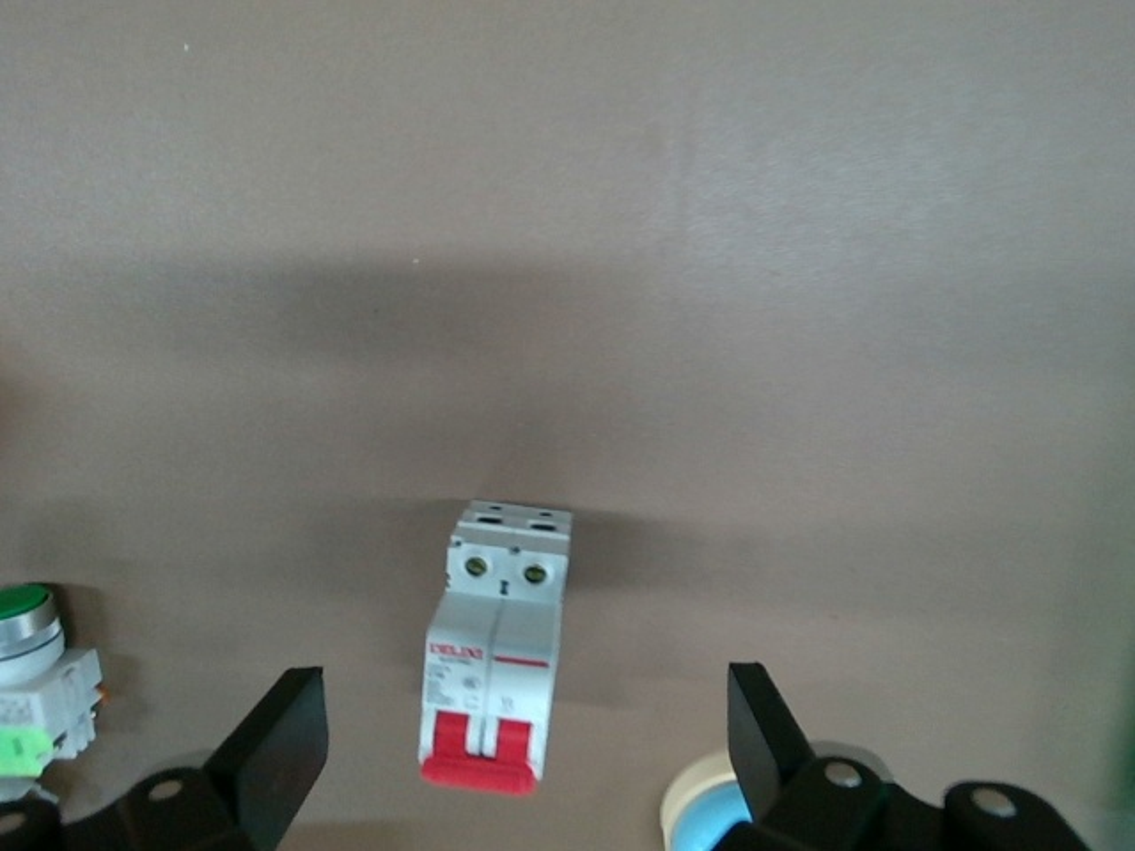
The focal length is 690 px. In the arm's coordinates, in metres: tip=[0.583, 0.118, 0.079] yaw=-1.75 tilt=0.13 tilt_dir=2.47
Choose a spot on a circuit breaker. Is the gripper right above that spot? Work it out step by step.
Circuit breaker: at (497, 644)
Going straight down, the gripper lands at: (543, 589)
Error right in the picture ≈ -0.011 m
Error up in the picture ≈ -0.006 m
Picture right, in the arm's axes = (cos(yaw), sin(yaw)) = (cos(-1.75), sin(-1.75)) = (-0.178, -0.984)
Picture up, in the arm's axes = (-sin(yaw), cos(yaw)) = (0.984, -0.178)
Move = error right × picture right + error up × picture up = -0.011 × (-0.178, -0.984) + (-0.006) × (0.984, -0.178) = (-0.004, 0.012) m
Goal = tip + move = (0.583, 0.118) + (-0.004, 0.012) = (0.579, 0.130) m
Distance to move = √((-0.004)² + 0.012²) = 0.013 m
Lined up (within 0.02 m)? 0.013 < 0.02, so yes
